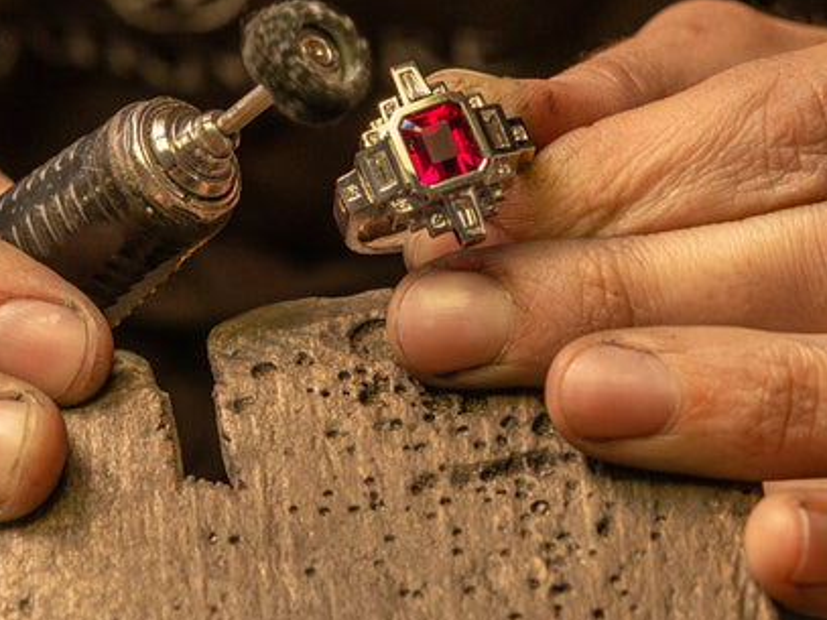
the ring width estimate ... 2.1cm
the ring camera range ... 19.6cm
